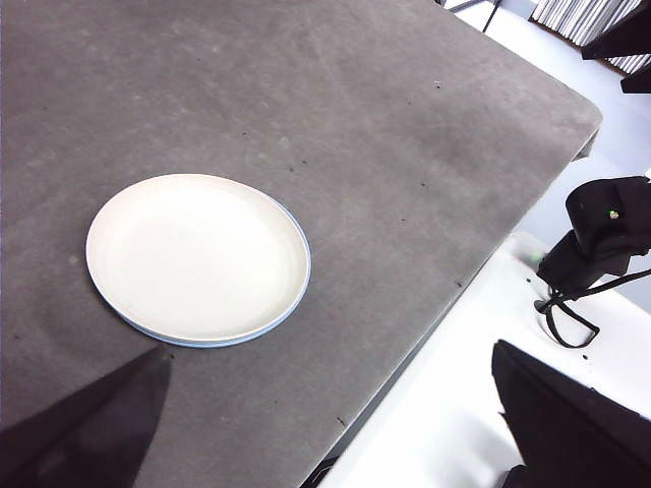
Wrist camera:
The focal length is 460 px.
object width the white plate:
211 millimetres
